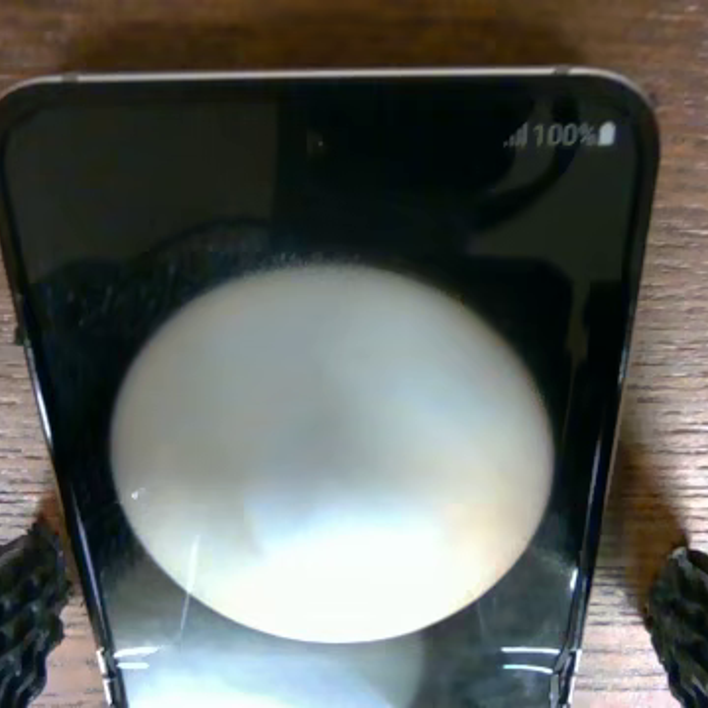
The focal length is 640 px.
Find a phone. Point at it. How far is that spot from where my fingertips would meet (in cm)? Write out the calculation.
Where the fingertips would meet: pixel (364, 581), depth ≈ 9.5 cm
Phone: pixel (455, 179), depth ≈ 7.2 cm
Ahead = object depth − fingertip depth = 7.2 − 9.5 = -2.3 cm
Right of the fingertips ≈ 1.0 cm
Down from the fingertips ≈ -5.3 cm
Total distance = √(ahead² + right² + down²) = √((-2.3)² + 1.0² + (-5.3)²) = 5.9 cm
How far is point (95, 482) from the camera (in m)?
0.087
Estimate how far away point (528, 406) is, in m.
0.083
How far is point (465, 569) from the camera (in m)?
0.091
